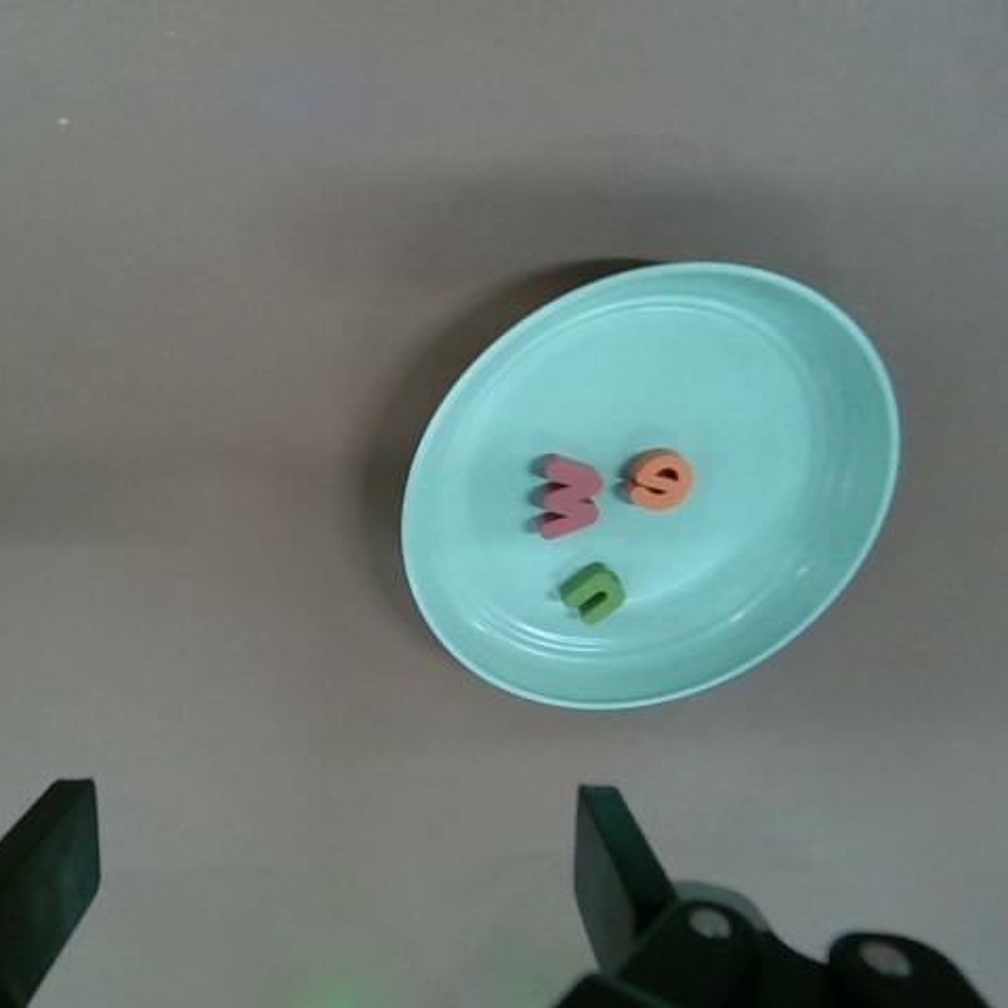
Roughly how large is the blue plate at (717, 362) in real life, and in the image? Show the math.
True size ≈ 19.5 cm
Edges: (418, 601), (882, 369)
Size in pixels = sqrt((882 - 418)^2 + (601 - 369)^2) = 519 px
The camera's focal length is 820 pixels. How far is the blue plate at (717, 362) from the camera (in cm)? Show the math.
Depth = focal length * true size / size in pixels = 820 * 19.5 / 519 = 30.8 cm
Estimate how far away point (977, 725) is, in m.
0.434
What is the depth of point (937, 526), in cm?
36.8
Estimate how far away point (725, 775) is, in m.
0.434
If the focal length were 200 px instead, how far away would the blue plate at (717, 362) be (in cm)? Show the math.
Depth = focal length * true size / size in pixels = 200 * 19.5 / 519 = 7.5 cm
